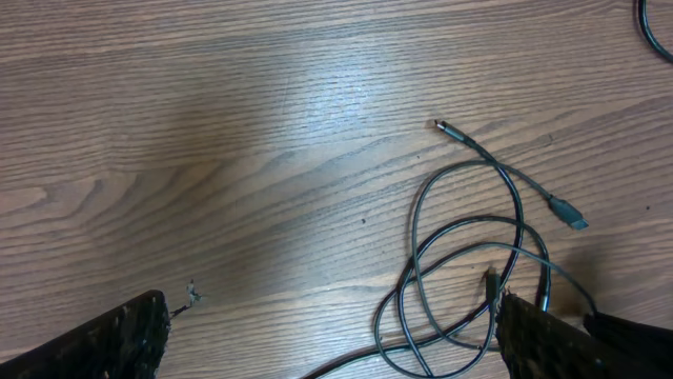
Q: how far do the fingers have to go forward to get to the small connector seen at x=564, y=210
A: approx. 0.204 meters
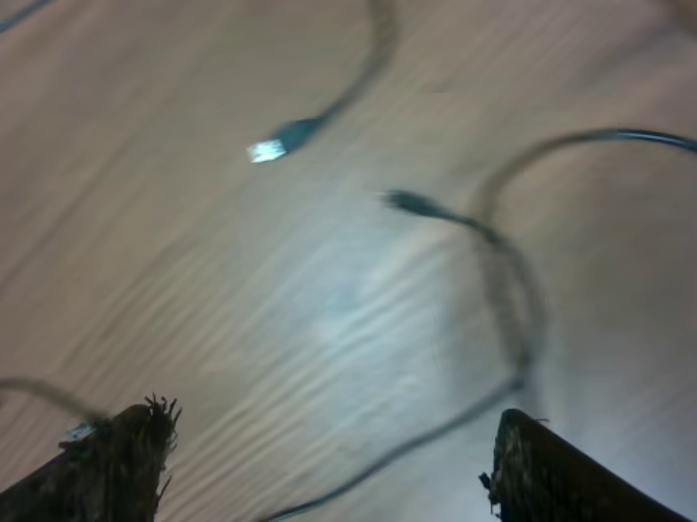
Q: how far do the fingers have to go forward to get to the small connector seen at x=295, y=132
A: approx. 0.260 meters
